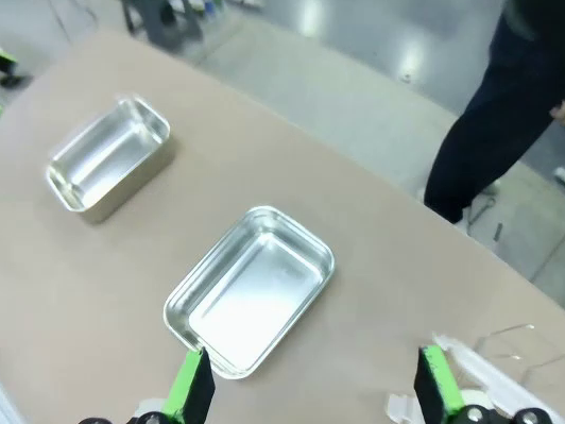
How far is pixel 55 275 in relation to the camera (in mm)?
487

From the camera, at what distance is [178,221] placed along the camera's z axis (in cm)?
51.3

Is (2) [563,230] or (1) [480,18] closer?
(2) [563,230]

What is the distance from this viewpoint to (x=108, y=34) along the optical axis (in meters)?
0.730

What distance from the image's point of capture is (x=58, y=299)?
47.2 cm

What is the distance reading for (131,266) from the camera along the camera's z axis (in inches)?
19.22

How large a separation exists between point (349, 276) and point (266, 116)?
0.280 metres

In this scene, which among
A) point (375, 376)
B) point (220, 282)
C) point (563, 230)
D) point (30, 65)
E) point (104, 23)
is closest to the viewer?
point (375, 376)

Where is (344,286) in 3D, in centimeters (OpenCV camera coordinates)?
(7.6, 9.0, 46.0)

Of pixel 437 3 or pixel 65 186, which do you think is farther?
pixel 437 3

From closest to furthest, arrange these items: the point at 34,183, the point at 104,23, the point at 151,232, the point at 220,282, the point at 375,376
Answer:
the point at 375,376
the point at 220,282
the point at 151,232
the point at 34,183
the point at 104,23

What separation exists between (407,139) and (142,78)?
1244 millimetres

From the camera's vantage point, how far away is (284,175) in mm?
536

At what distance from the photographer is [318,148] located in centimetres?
55.5

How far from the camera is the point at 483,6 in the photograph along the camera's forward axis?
2031mm

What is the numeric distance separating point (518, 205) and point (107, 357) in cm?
159.2

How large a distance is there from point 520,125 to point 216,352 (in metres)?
0.872

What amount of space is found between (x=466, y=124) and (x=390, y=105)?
760 mm

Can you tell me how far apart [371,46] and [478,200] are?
1.000 m

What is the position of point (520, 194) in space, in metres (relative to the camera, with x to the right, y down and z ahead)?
(1.025, -0.089, 1.447)

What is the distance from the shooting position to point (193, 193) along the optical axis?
0.532 m

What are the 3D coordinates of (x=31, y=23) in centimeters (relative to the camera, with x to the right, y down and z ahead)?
(-189.5, -146.1, 225.2)

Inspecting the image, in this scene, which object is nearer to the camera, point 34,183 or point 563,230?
point 34,183
